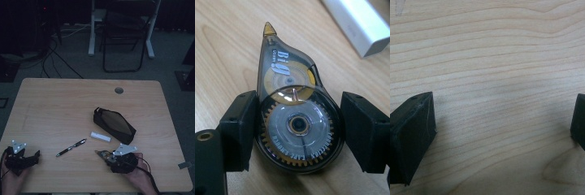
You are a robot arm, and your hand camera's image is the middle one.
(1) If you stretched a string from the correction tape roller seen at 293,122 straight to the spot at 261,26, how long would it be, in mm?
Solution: 100 millimeters
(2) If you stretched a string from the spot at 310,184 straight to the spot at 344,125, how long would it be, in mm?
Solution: 38 millimeters
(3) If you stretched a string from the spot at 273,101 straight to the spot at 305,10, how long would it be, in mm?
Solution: 110 millimeters
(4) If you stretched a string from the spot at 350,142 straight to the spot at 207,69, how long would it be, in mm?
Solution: 107 millimeters
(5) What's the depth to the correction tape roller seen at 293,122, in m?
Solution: 0.081 meters
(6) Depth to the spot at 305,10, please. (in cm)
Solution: 15.7 centimeters
